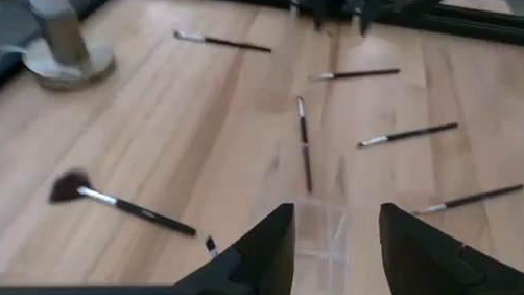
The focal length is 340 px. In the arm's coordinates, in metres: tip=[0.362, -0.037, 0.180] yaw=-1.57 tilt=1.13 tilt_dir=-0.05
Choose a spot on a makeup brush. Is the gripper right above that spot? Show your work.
Makeup brush: pixel (71, 188)
Going straight down, the gripper lands: below the image
Error right in the image ≈ -0.224 m
Error up in the image ≈ 0.146 m
Image right, in the arm's axes = (cos(yaw), sin(yaw)) = (cos(-1.57), sin(-1.57)) = (0.001, -1.000)
Image up, in the arm's axes = (-sin(yaw), cos(yaw)) = (1.000, 0.001)
Move = error right × image right + error up × image up = -0.224 × (0.001, -1.000) + 0.146 × (1.000, 0.001) = (0.146, 0.224) m
Goal = tip + move = (0.362, -0.037) + (0.146, 0.224) = (0.508, 0.187) m
Distance to move = √(0.146² + 0.224²) = 0.267 m
Lined up (within 0.02 m)? 0.267 ≥ 0.02, so no
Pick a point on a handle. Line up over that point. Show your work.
Handle: pixel (152, 217)
Going straight down, the gripper lands: below the image
Error right in the image ≈ -0.137 m
Error up in the image ≈ 0.118 m
Image right, in the arm's axes = (cos(yaw), sin(yaw)) = (cos(-1.57), sin(-1.57)) = (0.001, -1.000)
Image up, in the arm's axes = (-sin(yaw), cos(yaw)) = (1.000, 0.001)
Move = error right × image right + error up × image up = -0.137 × (0.001, -1.000) + 0.118 × (1.000, 0.001) = (0.118, 0.137) m
Goal = tip + move = (0.362, -0.037) + (0.118, 0.137) = (0.480, 0.100) m
Distance to move = √(0.118² + 0.137²) = 0.181 m
Lined up before the move (within 0.02 m)? 0.181 ≥ 0.02, so no
